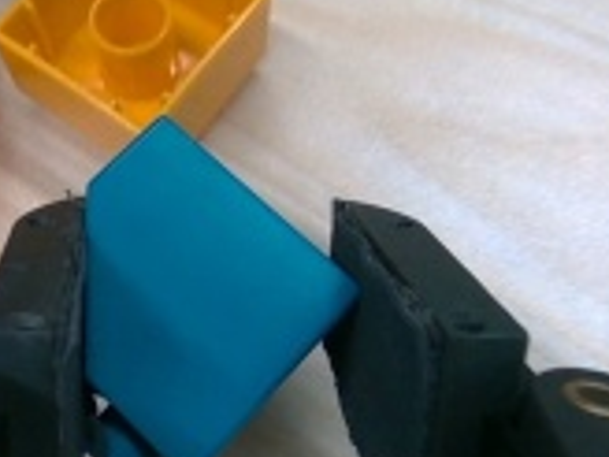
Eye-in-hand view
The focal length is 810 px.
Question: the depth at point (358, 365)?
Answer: 9.3 cm

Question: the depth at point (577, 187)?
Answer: 14.3 cm

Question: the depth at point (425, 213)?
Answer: 13.9 cm

